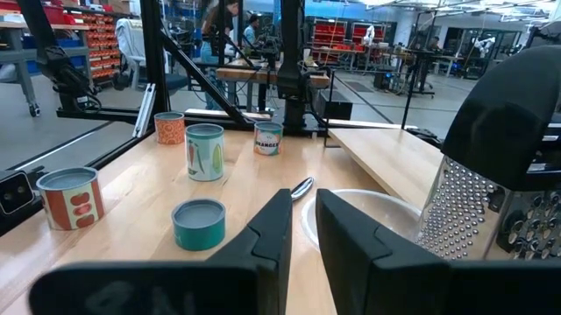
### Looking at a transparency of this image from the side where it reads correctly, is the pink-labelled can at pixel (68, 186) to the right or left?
left

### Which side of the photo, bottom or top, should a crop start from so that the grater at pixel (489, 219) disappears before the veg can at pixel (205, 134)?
bottom

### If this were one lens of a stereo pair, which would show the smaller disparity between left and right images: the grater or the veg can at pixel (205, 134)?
the veg can

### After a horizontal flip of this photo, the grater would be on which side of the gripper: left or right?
left

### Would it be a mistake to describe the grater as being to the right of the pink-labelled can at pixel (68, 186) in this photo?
no

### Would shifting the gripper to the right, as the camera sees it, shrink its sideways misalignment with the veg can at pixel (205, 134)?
no

